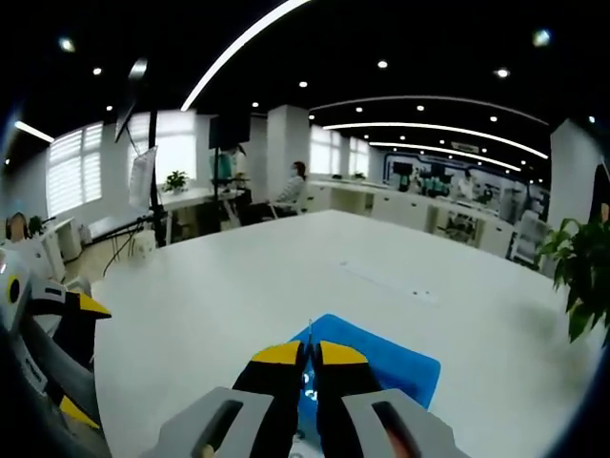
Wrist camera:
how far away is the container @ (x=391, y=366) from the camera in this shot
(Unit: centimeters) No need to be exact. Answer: It's 20 centimeters away.
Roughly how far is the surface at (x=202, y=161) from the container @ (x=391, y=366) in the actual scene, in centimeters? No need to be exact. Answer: Around 479 centimeters.
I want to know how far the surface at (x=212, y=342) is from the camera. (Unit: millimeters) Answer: Maybe 252 millimeters.
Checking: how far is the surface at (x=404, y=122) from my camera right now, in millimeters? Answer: Approximately 3678 millimeters.
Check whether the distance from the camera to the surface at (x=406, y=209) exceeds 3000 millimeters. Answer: no
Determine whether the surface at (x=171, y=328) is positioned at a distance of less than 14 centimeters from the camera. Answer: no
